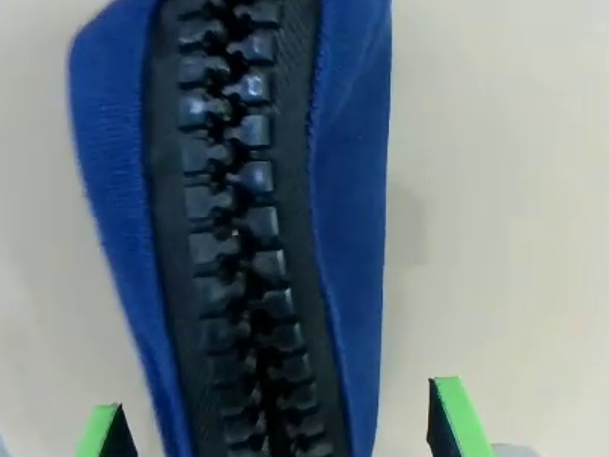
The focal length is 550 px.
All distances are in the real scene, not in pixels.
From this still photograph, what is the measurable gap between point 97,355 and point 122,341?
1.4 cm

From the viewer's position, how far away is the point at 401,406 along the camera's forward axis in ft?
0.79

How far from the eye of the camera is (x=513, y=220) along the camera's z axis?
21.1 centimetres

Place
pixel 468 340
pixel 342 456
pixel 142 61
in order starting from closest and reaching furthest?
pixel 142 61 < pixel 342 456 < pixel 468 340

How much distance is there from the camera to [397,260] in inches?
8.32

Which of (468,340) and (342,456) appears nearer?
(342,456)

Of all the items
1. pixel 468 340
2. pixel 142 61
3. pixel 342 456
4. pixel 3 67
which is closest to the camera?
pixel 142 61

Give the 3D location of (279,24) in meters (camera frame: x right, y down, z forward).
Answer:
(-0.004, -0.037, 0.096)

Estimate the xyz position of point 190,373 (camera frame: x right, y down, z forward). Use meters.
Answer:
(-0.022, 0.028, 0.101)

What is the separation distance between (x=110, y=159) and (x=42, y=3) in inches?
4.07

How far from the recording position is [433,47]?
0.597 ft

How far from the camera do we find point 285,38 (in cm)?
9.6

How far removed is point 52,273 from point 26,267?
1.1 centimetres

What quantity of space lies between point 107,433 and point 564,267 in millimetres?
196

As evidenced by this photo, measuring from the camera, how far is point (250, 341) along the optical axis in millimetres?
100

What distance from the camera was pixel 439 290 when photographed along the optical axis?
0.22m

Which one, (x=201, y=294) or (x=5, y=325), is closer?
(x=201, y=294)

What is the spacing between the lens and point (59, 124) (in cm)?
17.6

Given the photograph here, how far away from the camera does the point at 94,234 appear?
7.61 inches

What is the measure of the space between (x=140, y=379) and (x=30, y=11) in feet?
0.51

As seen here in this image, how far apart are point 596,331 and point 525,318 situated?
1.84 inches

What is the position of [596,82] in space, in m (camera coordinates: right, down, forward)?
(0.117, -0.059, 0.192)

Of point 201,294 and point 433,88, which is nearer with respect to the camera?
point 201,294
